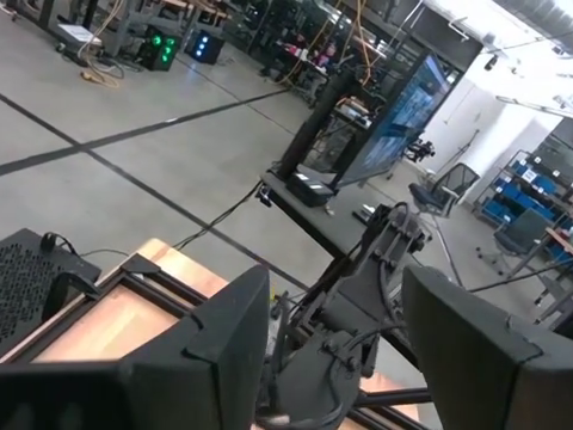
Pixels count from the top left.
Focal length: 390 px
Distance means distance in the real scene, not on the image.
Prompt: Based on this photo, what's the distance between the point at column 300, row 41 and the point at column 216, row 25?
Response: The estimated distance from the point at column 216, row 25 to the point at column 300, row 41 is 4.0 ft.

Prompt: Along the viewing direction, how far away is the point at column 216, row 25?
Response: From the lens, the point at column 216, row 25 is about 18.2 ft away.

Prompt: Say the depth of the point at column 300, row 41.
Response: The camera is separated from the point at column 300, row 41 by 18.9 ft.

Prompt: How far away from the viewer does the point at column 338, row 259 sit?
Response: In camera coordinates, the point at column 338, row 259 has a depth of 3.6 ft.

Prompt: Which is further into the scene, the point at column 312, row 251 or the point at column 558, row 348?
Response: Comparing the point at column 558, row 348 and the point at column 312, row 251, the more distant object is the point at column 312, row 251.

